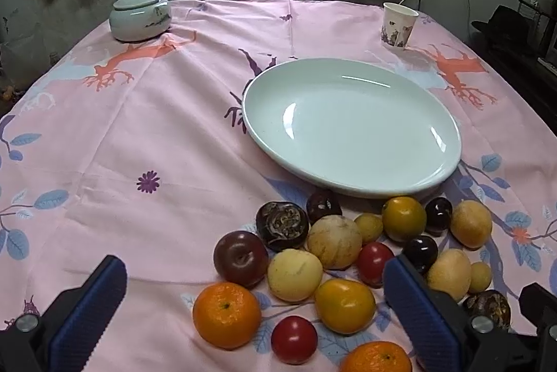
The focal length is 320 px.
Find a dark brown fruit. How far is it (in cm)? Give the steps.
Pixel: (282, 224)
Edge pixels: (256, 226), (309, 226)
Size in the image = 309 − 256 = 53 px
True size ≈ 4.1 cm
Distance from the camera = focal length × true size / size in the image = 320 × 4.1 / 53 = 24.8 cm
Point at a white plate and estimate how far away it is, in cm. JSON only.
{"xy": [356, 129], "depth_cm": 35.2}
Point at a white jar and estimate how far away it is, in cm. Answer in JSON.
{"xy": [140, 15], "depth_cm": 54.7}
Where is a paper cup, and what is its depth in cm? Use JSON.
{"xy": [399, 20], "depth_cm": 49.4}
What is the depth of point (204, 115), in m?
0.377
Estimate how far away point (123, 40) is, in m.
0.586
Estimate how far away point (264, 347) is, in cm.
18.8
